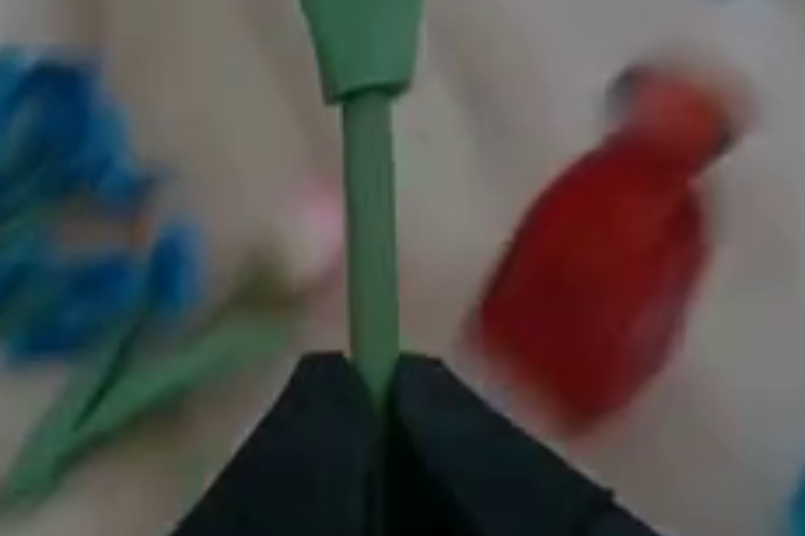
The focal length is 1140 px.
Q1. How long is the red vase @ (582, 310) in reality in inches? Number only.
A1. 4.4

Q2. I'd like to know the width of the red vase @ (582, 310). Use inches. Number only.
A2. 2.0

